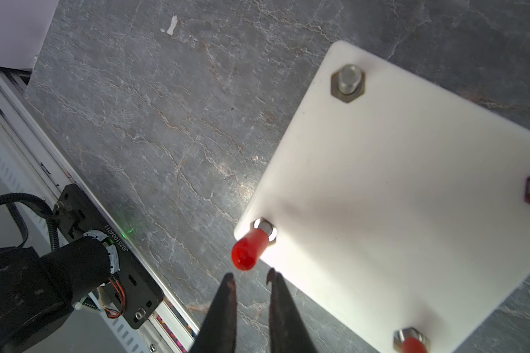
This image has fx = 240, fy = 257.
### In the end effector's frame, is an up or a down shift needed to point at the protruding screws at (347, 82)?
Shift up.

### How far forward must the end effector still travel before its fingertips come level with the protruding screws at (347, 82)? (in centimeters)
About 4.0 cm.

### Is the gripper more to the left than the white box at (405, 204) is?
yes

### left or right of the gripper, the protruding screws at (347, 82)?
Right, judging by the image.

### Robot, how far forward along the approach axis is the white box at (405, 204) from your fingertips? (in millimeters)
Still 19 mm.

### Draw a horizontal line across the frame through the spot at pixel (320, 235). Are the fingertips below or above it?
In the frame, the fingertips are below the spot at pixel (320, 235).

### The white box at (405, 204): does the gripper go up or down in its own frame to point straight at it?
Move up.

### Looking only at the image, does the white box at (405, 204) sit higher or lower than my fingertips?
The white box at (405, 204) is higher in the image.

